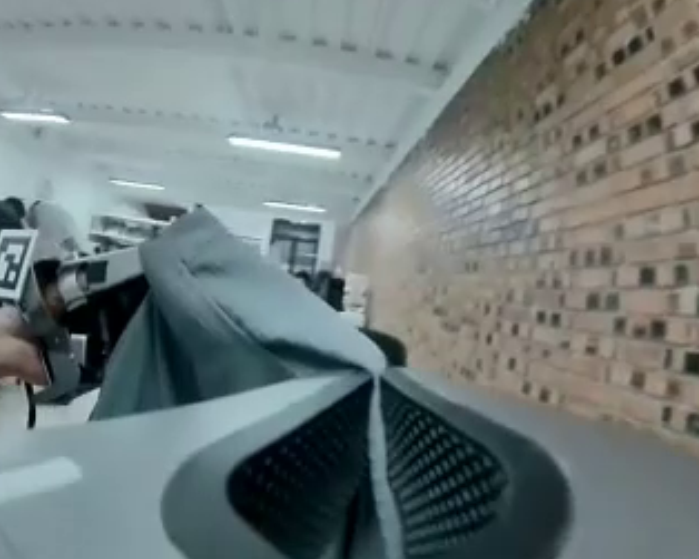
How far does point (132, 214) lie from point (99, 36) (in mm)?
2386

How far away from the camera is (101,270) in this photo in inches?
10.15

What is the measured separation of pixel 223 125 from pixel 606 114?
12.990 ft

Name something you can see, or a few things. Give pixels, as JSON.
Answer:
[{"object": "garment", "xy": [208, 308]}]

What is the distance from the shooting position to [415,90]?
2.29m

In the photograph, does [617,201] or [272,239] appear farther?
[272,239]

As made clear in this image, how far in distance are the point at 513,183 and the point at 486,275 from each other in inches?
16.13

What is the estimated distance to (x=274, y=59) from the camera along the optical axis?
2185 mm

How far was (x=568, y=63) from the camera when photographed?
2.717 feet

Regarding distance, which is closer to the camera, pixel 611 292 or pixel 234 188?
pixel 611 292

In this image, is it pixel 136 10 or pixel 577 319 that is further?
pixel 136 10

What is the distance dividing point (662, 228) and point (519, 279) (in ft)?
1.93

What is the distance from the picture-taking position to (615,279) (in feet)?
2.33

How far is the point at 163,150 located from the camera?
3.83 m

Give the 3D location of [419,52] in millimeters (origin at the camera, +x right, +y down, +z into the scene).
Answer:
(506, -1666, 2081)

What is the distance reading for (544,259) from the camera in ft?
3.29

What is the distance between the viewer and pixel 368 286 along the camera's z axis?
3833 millimetres

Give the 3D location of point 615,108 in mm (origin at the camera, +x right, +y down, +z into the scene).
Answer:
(722, -435, 667)
